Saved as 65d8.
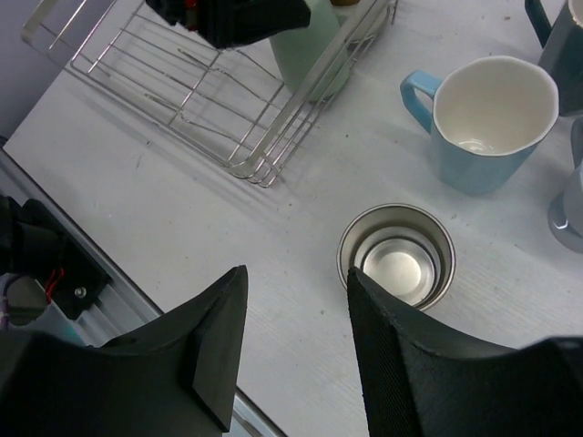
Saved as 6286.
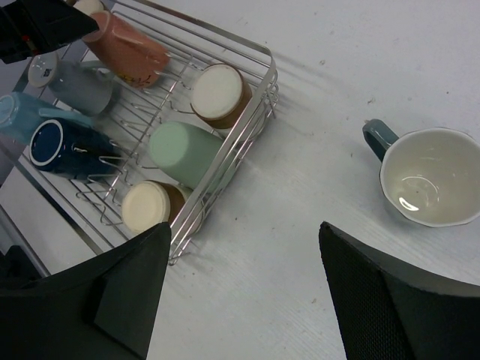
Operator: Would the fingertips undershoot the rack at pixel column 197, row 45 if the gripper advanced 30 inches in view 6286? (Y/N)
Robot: N.
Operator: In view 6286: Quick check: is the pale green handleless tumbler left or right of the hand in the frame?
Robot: Left.
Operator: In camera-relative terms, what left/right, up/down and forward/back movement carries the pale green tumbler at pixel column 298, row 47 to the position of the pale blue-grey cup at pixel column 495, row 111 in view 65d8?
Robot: Right 6.2 inches, then down 2.8 inches, then back 1.7 inches.
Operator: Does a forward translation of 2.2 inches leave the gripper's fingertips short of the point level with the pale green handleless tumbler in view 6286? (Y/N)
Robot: Y.
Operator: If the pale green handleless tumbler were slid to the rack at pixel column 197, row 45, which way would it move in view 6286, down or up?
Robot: Up.
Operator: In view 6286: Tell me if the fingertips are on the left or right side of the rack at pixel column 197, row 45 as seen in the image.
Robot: Right.
